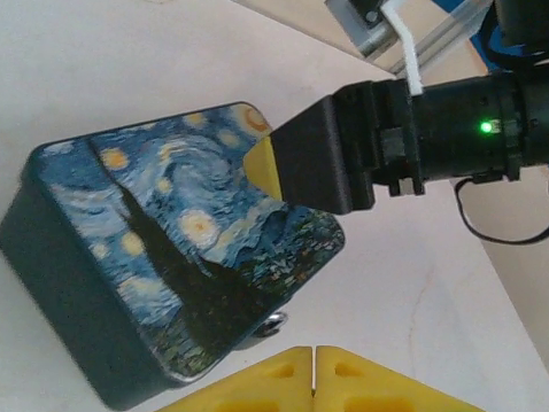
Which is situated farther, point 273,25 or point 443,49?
point 443,49

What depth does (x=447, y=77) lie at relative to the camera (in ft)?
2.57

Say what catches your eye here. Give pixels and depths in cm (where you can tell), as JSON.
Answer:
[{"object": "table", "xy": [76, 21], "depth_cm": 37.1}, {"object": "padlock", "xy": [273, 326]}, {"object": "tin", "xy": [159, 239], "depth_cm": 22.7}]

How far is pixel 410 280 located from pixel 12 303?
37.9 centimetres

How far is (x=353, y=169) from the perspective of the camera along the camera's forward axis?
0.22 meters

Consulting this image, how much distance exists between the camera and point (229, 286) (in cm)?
23.8

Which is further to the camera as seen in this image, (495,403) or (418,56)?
(418,56)

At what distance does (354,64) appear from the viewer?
0.70 meters

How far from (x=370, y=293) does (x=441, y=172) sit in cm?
21.5

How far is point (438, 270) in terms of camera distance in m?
0.54

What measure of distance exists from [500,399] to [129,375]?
0.44 meters

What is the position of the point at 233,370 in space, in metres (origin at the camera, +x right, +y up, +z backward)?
(-0.027, -0.108, -0.301)

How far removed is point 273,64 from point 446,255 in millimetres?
324

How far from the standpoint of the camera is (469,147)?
233mm

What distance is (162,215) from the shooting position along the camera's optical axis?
0.23 m

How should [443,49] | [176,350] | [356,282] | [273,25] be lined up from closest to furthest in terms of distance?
[176,350]
[356,282]
[273,25]
[443,49]

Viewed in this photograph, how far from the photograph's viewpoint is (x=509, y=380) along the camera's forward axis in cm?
51.7

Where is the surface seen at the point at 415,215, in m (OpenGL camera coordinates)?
(0.183, -0.012, -0.576)
